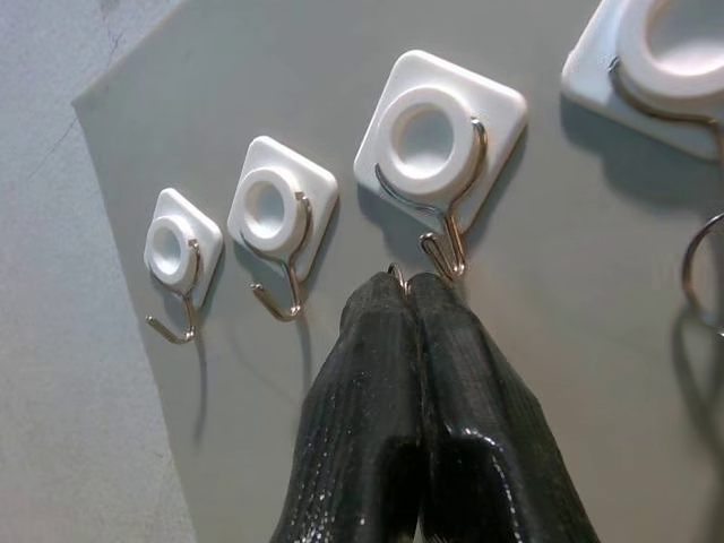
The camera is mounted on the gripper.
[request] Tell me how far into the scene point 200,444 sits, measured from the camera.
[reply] The depth is 7.9 in.
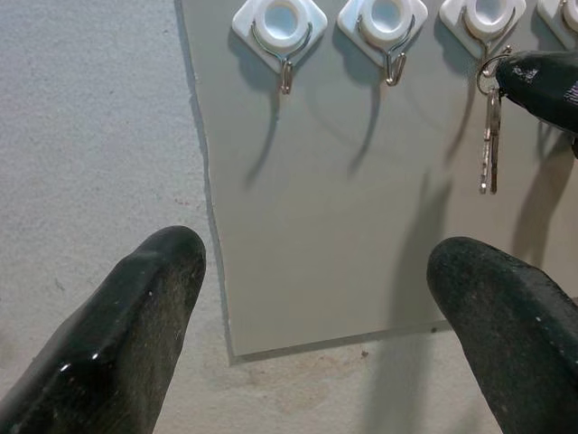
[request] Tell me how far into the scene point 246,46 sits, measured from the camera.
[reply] The depth is 8.1 in.
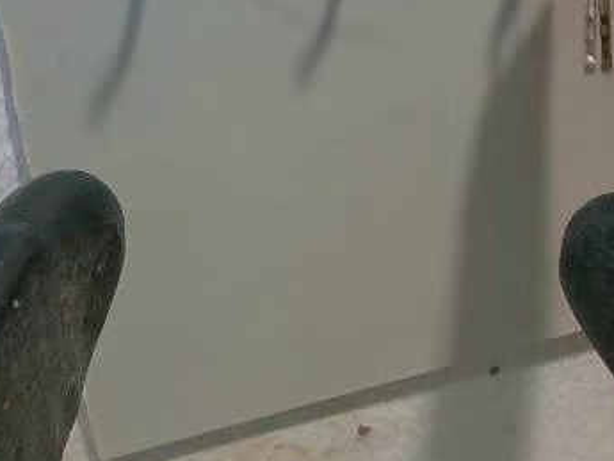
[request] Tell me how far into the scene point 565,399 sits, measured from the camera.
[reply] The depth is 11.3 in.
